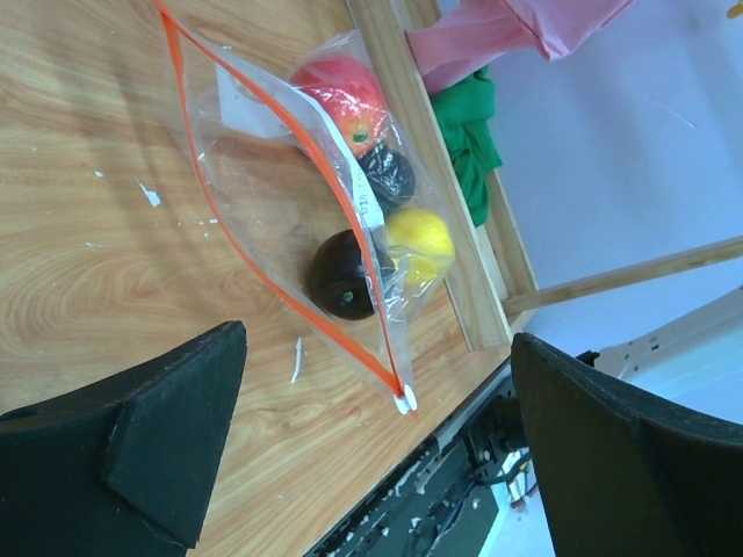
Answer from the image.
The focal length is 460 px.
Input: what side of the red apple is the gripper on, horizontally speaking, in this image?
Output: right
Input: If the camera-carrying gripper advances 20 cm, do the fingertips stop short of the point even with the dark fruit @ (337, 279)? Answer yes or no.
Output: no
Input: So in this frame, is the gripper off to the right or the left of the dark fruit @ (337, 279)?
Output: right
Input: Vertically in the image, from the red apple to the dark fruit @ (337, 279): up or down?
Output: down
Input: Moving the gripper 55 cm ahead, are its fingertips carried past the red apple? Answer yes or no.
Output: yes
